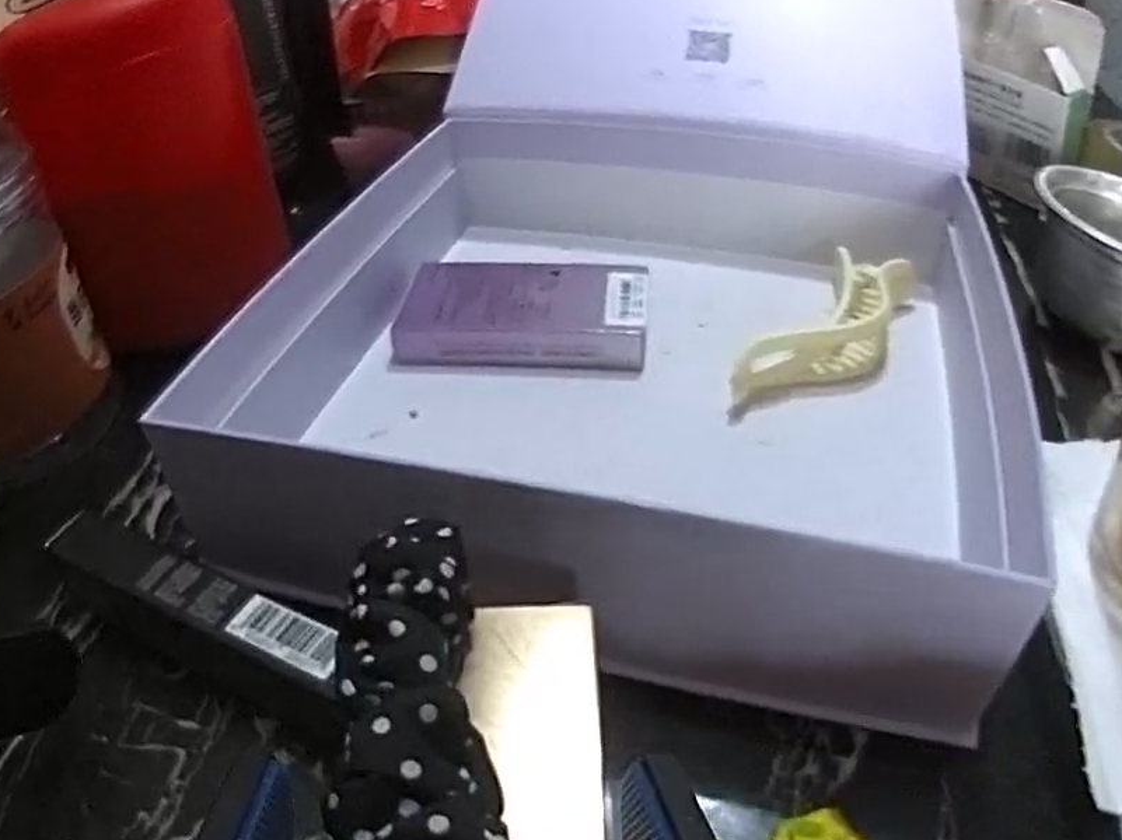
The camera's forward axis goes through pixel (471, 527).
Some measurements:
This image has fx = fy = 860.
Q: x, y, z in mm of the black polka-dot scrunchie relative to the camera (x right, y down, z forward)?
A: [-6, 40, 131]
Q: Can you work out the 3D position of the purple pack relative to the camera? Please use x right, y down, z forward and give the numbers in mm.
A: [2, -83, 302]
